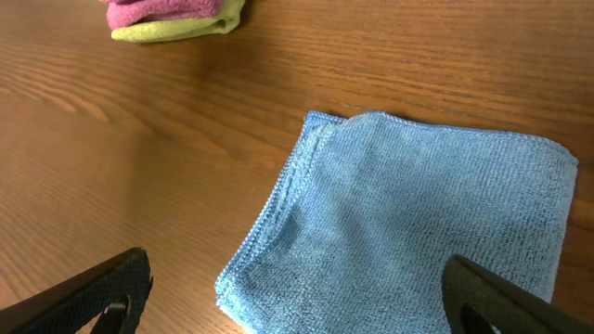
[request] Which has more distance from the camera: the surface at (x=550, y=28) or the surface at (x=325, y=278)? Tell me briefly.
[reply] I'd go with the surface at (x=550, y=28).
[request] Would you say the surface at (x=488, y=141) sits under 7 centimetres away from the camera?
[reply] no
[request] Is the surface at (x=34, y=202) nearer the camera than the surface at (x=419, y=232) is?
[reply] no
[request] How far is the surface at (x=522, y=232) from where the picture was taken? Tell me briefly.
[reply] Approximately 13.6 centimetres.
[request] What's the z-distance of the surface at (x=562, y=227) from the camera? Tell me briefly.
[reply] Roughly 13.6 centimetres from the viewpoint.
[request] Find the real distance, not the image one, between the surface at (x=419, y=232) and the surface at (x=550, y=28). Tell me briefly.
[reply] About 16.4 centimetres apart.
